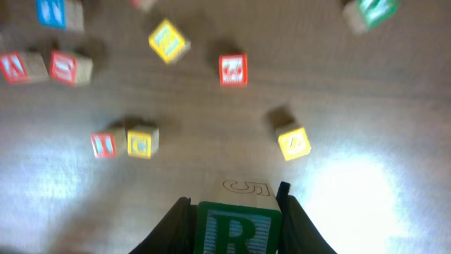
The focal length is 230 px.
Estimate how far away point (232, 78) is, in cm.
25.0
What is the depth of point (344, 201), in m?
0.31
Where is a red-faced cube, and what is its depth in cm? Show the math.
Pixel: (232, 62)
Endpoints: (233, 55), (233, 85)
Apparent size = 85 - 55 = 30 px
Actual size ~ 3.2 cm
Depth = focal length * actual size / apparent size = 230 * 3.2 / 30 = 24.5 cm
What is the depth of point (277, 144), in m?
0.30
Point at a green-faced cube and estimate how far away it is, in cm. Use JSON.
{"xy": [365, 13], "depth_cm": 22.2}
